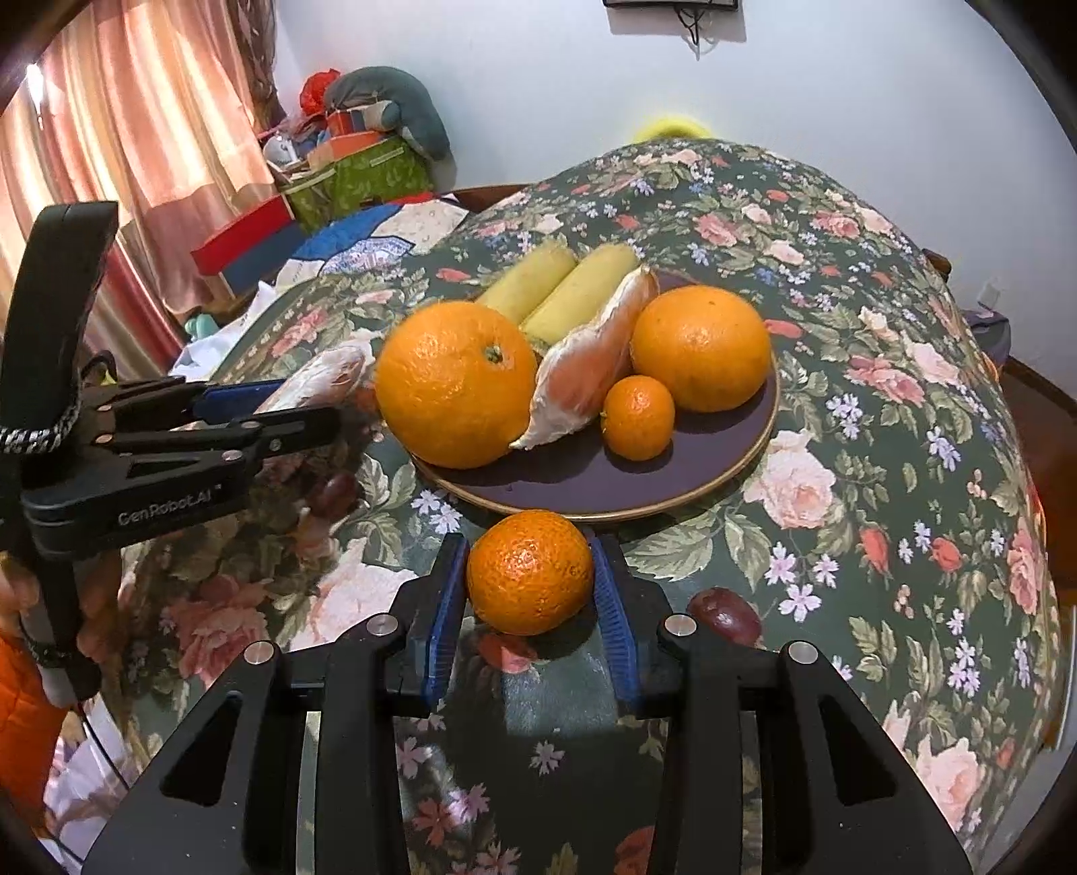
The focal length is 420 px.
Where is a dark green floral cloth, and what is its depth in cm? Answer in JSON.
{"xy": [835, 557], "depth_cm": 12.3}
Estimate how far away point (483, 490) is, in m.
0.160
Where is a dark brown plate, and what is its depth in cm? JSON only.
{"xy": [573, 478], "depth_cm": 16.6}
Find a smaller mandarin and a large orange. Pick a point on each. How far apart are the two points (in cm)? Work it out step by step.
Smaller mandarin: at (637, 411), depth ≈ 15.2 cm
Large orange: at (454, 377), depth ≈ 13.9 cm
Difference in the image plane ≈ 6.7 cm
Depth difference = 15.2 − 13.9 = 1.3 cm
Distance = √(difference in the image plane² + depth difference²) = √(6.7² + 1.3²) = 6.8 cm
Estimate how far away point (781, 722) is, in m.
0.051
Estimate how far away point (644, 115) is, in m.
0.971
